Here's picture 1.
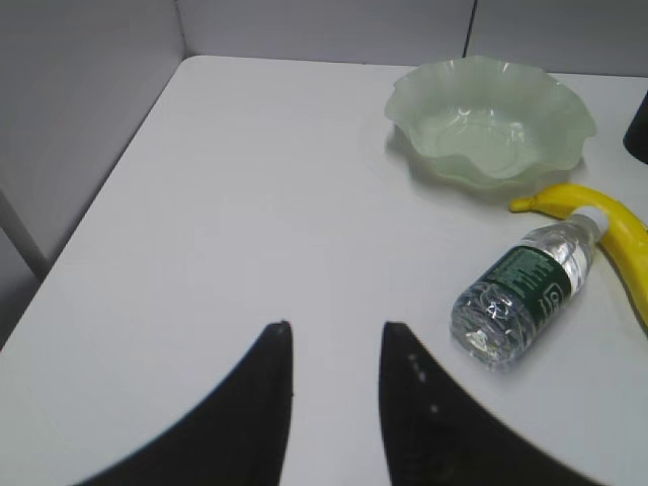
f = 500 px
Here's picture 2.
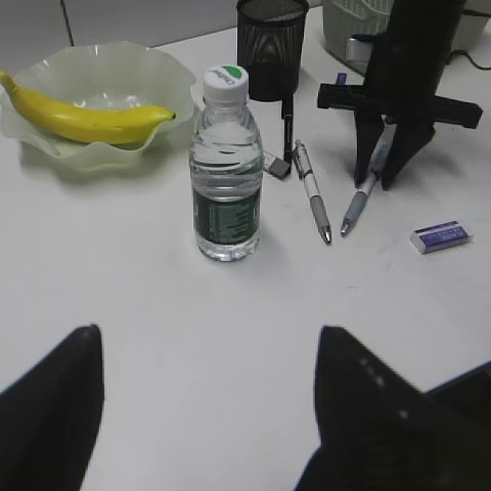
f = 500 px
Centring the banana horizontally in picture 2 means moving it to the right.
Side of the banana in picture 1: right.
